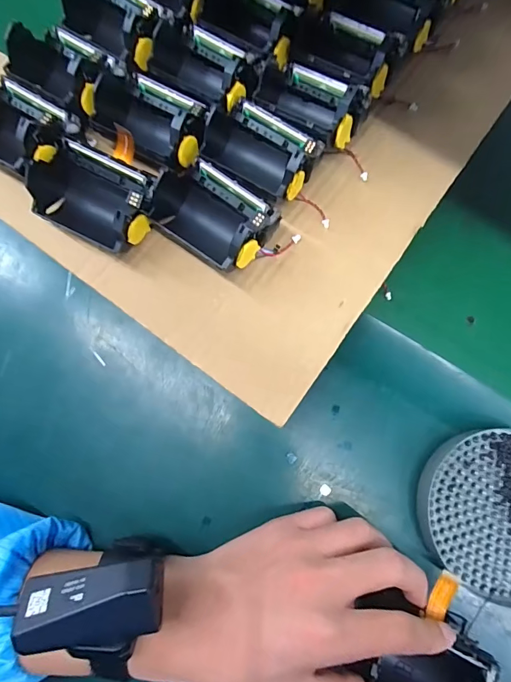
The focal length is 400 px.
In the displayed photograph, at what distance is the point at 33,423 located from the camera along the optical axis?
0.311 metres

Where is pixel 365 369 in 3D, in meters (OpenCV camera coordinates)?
(0.084, 0.022, 0.307)

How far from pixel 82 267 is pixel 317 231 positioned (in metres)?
0.163

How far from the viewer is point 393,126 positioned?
0.307 meters

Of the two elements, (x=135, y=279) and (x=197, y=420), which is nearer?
(x=135, y=279)

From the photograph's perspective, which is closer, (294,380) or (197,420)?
(294,380)

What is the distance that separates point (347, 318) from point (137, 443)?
0.182 meters

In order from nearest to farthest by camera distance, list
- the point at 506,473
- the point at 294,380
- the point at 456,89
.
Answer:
the point at 294,380 → the point at 506,473 → the point at 456,89

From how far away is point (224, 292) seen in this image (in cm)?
26.9

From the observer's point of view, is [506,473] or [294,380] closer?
[294,380]

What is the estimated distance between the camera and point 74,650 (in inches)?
8.10

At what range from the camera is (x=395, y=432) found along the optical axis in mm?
304

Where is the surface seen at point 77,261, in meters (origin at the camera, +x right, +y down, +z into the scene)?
(-0.120, -0.053, 0.270)

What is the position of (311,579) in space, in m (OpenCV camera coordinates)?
(0.032, 0.136, 0.228)

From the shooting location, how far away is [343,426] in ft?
0.996

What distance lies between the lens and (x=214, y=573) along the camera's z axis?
24.0 centimetres

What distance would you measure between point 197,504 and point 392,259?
22.5 centimetres

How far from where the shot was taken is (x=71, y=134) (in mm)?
258

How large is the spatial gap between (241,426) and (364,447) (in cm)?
9.4

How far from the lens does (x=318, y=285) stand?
0.904 feet

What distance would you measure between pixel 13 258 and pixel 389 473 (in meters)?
0.341

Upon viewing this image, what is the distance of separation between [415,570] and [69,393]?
10.61 inches

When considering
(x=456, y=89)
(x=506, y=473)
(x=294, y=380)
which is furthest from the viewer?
(x=456, y=89)
